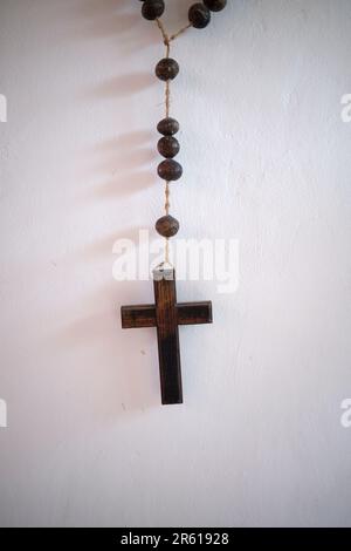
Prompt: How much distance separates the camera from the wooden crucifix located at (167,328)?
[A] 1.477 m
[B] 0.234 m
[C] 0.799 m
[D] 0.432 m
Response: D

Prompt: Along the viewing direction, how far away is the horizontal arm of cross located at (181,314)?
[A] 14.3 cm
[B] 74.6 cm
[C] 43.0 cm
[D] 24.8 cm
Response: C

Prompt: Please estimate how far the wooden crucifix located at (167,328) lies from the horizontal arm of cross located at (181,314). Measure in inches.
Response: 0.7 in.

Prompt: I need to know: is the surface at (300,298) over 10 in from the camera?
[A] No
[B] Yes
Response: B

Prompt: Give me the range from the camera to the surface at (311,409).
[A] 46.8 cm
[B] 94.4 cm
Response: A

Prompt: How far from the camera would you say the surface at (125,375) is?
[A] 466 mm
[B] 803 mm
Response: A

